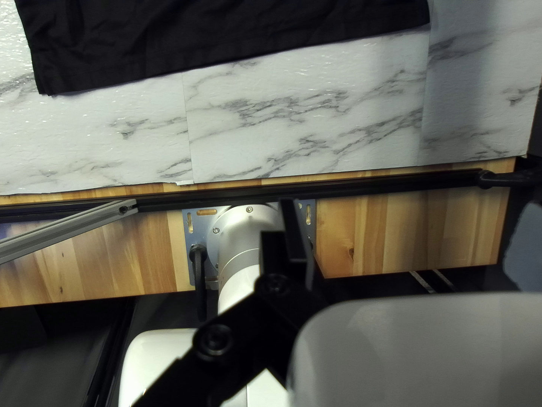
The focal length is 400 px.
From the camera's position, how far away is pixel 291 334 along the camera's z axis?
96mm

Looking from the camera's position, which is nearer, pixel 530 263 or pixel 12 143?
pixel 530 263

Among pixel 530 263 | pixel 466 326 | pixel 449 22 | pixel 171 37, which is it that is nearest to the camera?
pixel 466 326

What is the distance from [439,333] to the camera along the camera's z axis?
0.245 feet

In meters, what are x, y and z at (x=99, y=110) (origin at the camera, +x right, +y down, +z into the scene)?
(-0.213, -0.115, 0.477)

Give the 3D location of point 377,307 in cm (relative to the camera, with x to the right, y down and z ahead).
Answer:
(2.1, 2.1, 8.0)

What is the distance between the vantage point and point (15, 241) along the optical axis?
1.323ft

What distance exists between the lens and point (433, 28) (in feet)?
1.65

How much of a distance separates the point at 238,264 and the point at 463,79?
1.228ft

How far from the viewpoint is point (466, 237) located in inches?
24.24

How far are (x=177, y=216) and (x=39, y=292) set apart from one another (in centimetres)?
23.8

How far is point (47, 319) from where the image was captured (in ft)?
2.81

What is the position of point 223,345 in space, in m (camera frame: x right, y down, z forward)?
(-0.011, 0.033, 0.093)

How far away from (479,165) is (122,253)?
20.33 inches

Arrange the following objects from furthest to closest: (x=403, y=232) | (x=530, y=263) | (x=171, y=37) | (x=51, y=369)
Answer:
(x=51, y=369) > (x=403, y=232) > (x=171, y=37) > (x=530, y=263)

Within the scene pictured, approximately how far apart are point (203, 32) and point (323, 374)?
46.6 cm

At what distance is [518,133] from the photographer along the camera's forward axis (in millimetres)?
566

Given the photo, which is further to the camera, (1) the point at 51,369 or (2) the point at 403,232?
(1) the point at 51,369

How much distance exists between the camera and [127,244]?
0.55m

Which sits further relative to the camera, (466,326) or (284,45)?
(284,45)

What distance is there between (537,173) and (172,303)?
2.933 ft

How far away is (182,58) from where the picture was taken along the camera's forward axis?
47.0cm

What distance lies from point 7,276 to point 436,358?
0.63 metres
